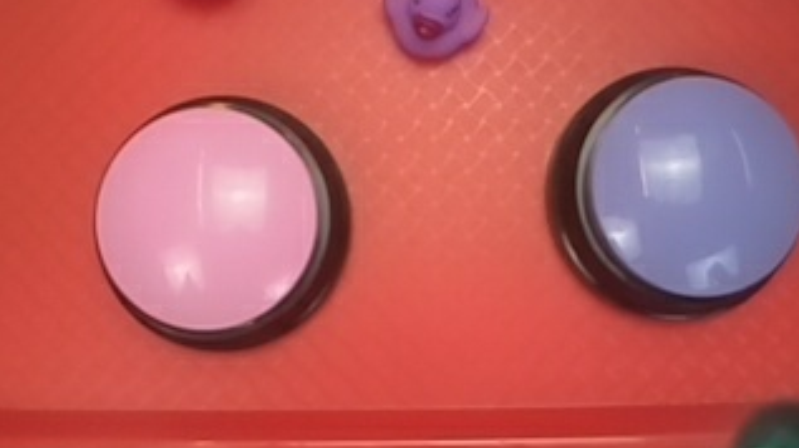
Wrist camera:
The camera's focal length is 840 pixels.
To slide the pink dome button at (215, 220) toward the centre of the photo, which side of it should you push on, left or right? left
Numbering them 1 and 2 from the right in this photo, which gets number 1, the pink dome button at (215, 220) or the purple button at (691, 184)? the purple button
